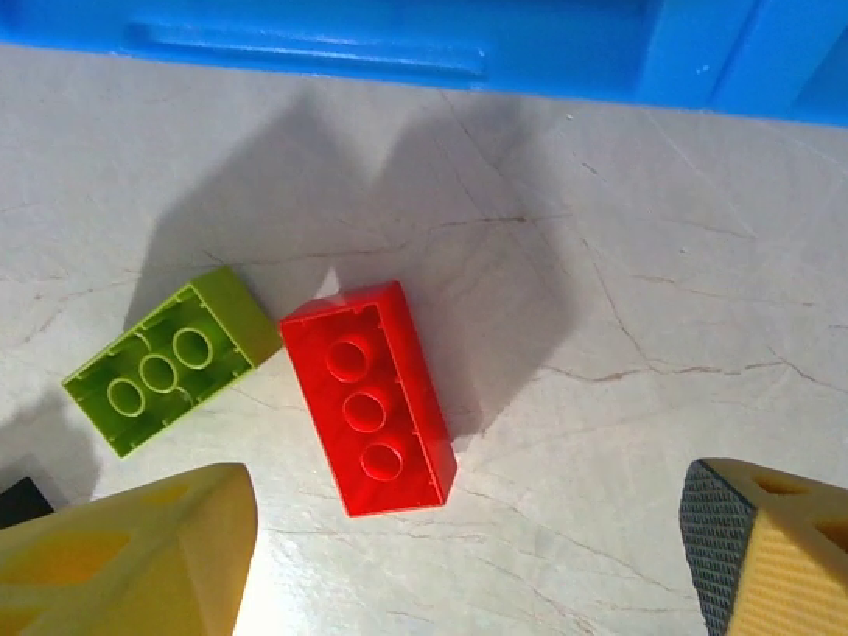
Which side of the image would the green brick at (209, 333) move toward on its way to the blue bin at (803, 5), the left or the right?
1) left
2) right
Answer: 2
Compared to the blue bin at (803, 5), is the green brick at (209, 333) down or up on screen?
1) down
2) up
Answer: 1
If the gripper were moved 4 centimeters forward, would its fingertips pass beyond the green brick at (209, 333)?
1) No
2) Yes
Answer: 1
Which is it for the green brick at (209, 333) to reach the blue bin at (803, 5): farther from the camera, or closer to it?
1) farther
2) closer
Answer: 2
